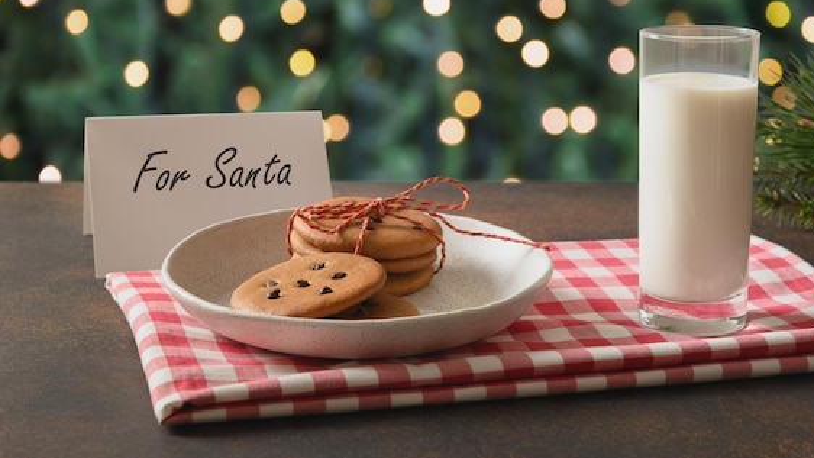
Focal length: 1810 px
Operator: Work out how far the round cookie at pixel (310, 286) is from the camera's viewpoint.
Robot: ~812 mm
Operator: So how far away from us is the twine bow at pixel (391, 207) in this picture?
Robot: ~883 mm
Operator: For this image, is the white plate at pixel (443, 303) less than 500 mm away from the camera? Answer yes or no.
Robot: no
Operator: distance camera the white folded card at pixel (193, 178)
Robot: ~991 mm
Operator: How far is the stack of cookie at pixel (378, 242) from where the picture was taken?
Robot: ~855 mm
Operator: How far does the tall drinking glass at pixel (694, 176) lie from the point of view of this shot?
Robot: ~844 mm
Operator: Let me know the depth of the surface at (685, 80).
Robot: ~847 mm
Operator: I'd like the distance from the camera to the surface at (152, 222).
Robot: ~977 mm
